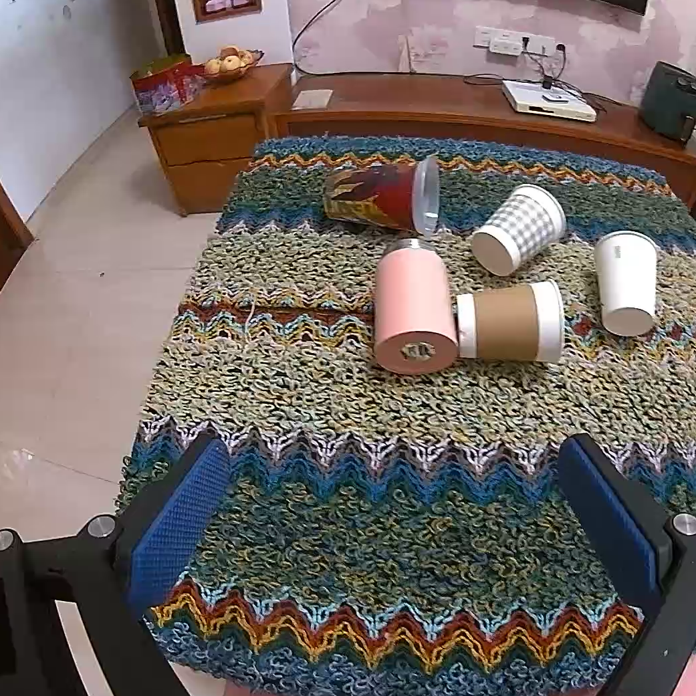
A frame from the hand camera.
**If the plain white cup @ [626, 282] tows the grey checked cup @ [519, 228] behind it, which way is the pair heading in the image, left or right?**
right

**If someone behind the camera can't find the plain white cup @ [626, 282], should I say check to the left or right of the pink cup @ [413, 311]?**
right

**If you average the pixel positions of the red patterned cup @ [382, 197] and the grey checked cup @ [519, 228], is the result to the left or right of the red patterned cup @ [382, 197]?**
right

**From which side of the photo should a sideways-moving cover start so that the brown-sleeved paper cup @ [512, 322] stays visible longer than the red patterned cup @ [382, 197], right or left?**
left

